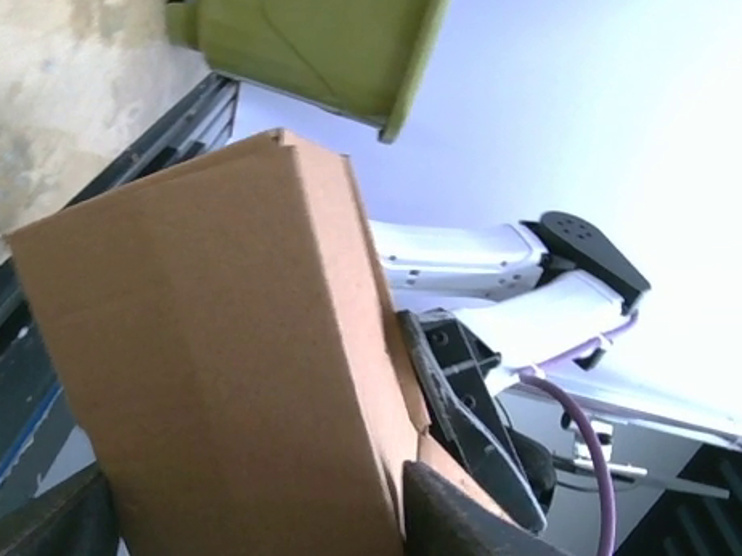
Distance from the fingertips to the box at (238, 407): 1.5 inches.
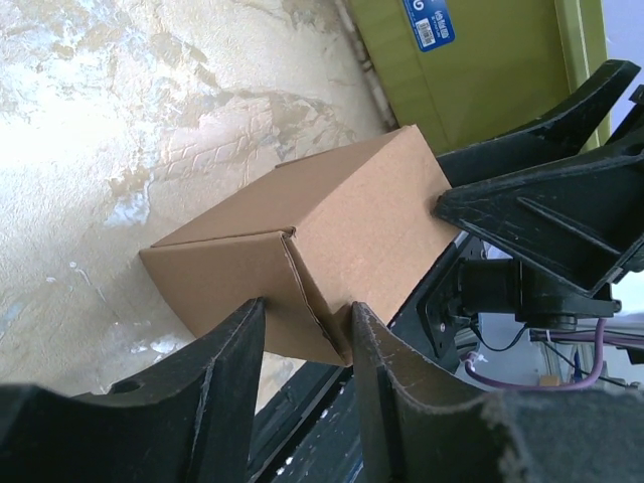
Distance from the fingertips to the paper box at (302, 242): 1.2 inches.
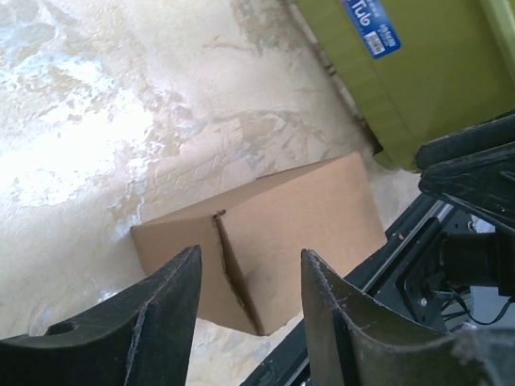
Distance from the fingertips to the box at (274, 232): 1.1 inches.
